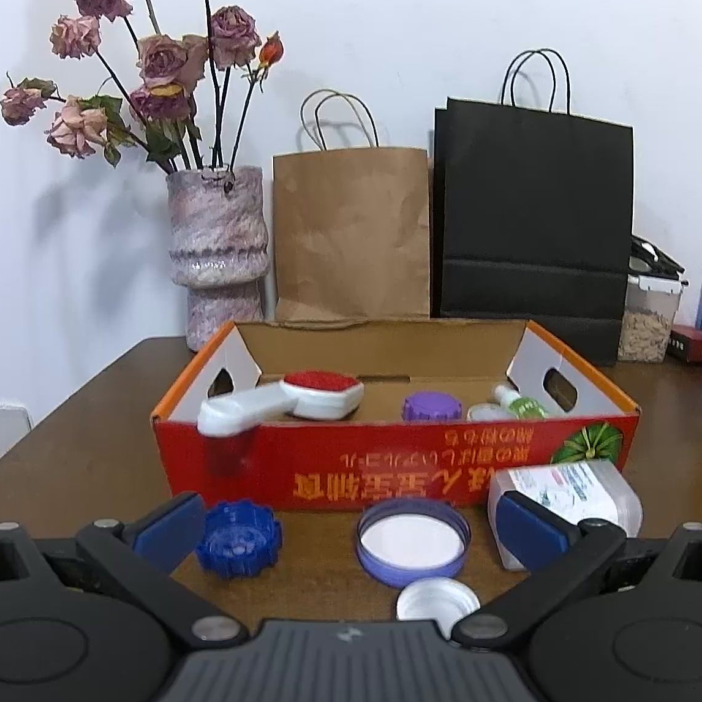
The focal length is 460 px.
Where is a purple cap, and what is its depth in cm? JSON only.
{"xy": [423, 406], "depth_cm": 40.1}
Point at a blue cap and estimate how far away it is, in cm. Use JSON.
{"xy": [243, 536], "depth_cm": 24.8}
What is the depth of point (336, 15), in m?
0.49
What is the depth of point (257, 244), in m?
0.55
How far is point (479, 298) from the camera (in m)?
0.53
